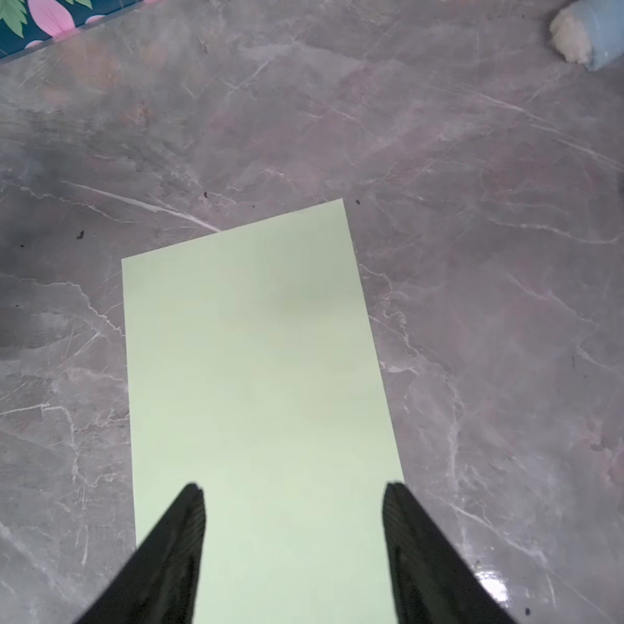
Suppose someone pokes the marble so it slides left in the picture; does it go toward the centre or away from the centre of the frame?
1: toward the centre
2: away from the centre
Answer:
1: toward the centre
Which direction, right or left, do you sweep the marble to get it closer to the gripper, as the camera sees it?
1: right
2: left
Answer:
2: left
